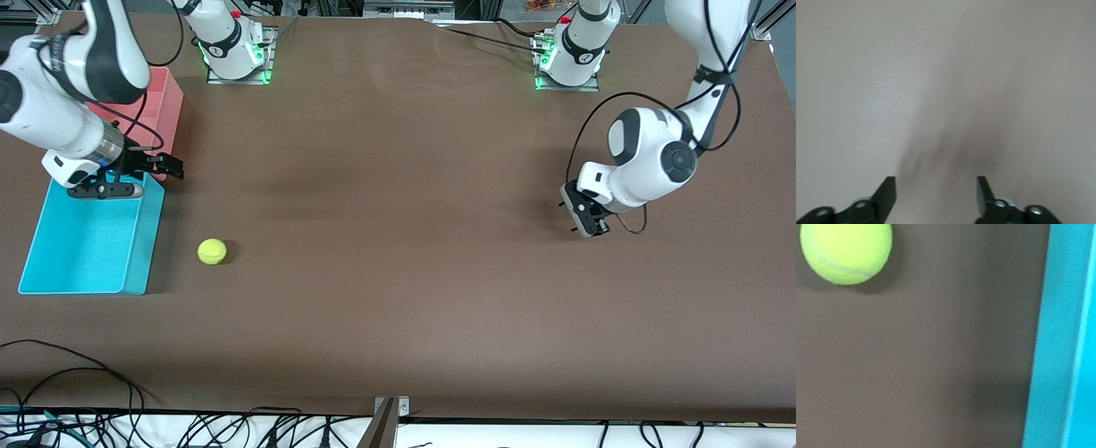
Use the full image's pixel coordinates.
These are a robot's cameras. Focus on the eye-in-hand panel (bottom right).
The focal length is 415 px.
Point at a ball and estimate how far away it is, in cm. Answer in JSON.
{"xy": [847, 237], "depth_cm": 28.8}
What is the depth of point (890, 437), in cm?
38.2
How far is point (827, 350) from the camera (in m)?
0.365
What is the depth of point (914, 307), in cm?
35.4
